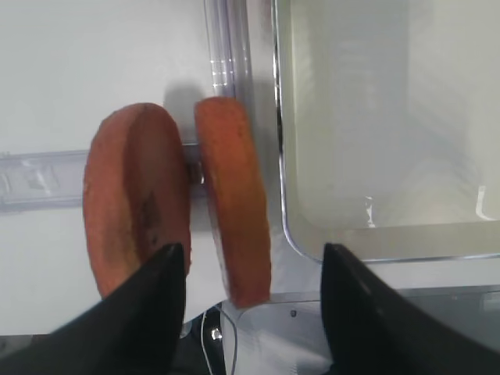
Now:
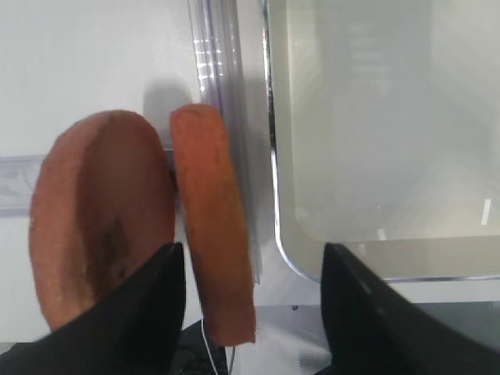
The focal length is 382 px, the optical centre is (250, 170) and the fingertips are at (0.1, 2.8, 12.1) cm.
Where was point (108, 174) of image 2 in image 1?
[145, 153]
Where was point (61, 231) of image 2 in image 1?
[111, 194]
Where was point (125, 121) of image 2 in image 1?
[155, 112]
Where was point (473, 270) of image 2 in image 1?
[456, 252]
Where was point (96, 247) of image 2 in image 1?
[138, 211]
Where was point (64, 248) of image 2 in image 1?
[113, 209]
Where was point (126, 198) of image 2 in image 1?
[157, 178]
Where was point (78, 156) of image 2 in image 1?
[124, 134]
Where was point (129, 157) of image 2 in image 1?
[158, 143]
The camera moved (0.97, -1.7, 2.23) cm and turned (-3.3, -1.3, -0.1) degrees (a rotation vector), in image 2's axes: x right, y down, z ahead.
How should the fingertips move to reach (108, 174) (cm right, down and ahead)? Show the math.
Same point in image 1: (145, 153)
Lens distortion: small
Without the rotation = (145, 153) rotated by (3.3, 1.3, 0.1) degrees = (154, 131)
Shift in x = 154 - 108 = 46 px
Pixels from centre = 154 - 250 = -96 px
Depth = (focal length · move right - pixels from centre · move ahead) / shift = (382 · 0.97 - (-96) · 2.23) / 46 = (370.54 - (-214.08)) / 46 = 584.62 / 46 = 12.7 cm
Right of the camera = (x - centre x) · depth / focal length = (108 - 250) · 12.7 / 382 = -4.7 cm
Down from the camera = (y - centre y) · depth / focal length = (174 - 170) · 12.7 / 382 = 0.1 cm
Offset = (right, down, depth) - fingertips = (-4.7, 0.1, 12.7) - (0.1, 2.8, 12.1) = (-4.8, -2.7, 0.6) cm
Is that point where the fingertips would close? no
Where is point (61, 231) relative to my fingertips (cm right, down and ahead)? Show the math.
Same point in image 1: (111, 194)
Lens distortion: small
Without the rotation = (111, 194) rotated by (3.3, 1.3, 0.1) degrees = (121, 172)
Shift in x = 121 - 61 = 60 px
Pixels from centre = 121 - 250 = -129 px
Depth = (focal length · move right - pixels from centre · move ahead) / shift = (382 · 0.97 - (-129) · 2.23) / 60 = (370.54 - (-287.67)) / 60 = 658.21 / 60 = 11.0 cm
Right of the camera = (x - centre x) · depth / focal length = (61 - 250) · 11.0 / 382 = -5.4 cm
Down from the camera = (y - centre y) · depth / focal length = (231 - 170) · 11.0 / 382 = 1.8 cm
Offset = (right, down, depth) - fingertips = (-5.4, 1.8, 11.0) - (0.1, 2.8, 12.1) = (-5.5, -1.0, -1.1) cm
Is that point where the fingertips would close? no
